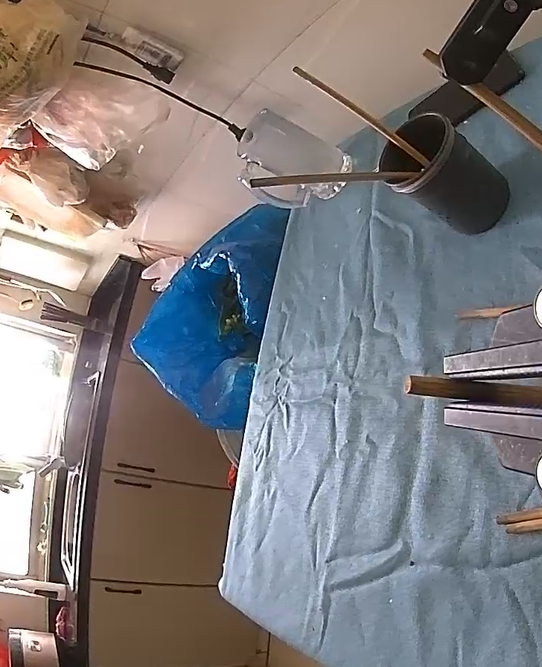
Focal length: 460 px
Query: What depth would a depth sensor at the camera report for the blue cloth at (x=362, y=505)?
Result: About 41 cm.
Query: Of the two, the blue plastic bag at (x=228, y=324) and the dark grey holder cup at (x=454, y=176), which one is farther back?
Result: The blue plastic bag.
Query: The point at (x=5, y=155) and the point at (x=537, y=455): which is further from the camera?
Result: The point at (x=5, y=155).
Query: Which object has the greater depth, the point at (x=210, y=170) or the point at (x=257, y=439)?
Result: The point at (x=210, y=170).
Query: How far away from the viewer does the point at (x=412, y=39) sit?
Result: About 57 cm.
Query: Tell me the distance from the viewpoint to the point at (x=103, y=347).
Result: About 160 cm.
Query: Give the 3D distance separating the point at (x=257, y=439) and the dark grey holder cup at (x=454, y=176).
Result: About 43 cm.
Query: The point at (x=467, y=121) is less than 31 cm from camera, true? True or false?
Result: False.
